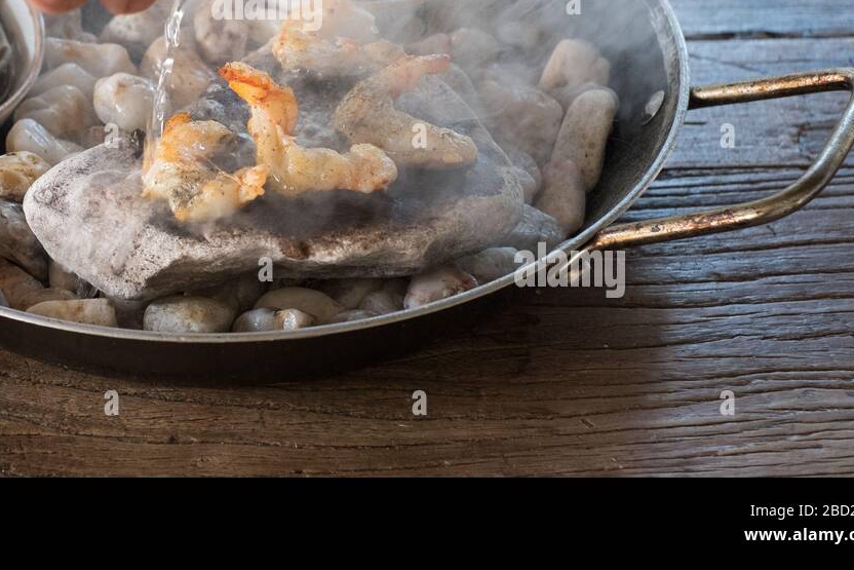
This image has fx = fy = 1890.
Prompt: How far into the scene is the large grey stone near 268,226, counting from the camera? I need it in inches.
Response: 19.7 in

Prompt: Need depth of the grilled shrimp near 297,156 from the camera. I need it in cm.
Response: 49.7 cm

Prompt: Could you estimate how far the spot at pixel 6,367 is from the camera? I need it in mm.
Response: 522 mm

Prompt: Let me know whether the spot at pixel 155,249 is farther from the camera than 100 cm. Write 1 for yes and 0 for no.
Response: 0

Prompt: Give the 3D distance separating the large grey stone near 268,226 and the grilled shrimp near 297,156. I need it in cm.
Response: 2.0 cm

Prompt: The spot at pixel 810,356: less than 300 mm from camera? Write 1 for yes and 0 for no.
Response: 0

